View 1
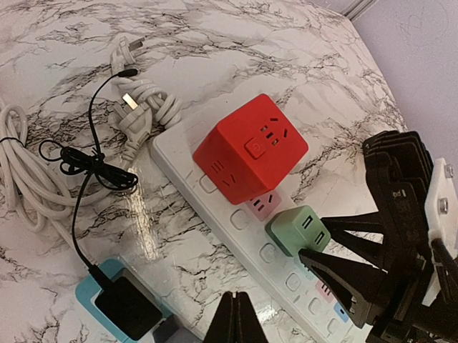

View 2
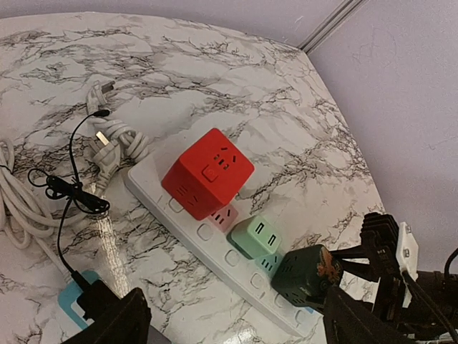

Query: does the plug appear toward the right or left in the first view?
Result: left
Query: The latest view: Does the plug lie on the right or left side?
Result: left
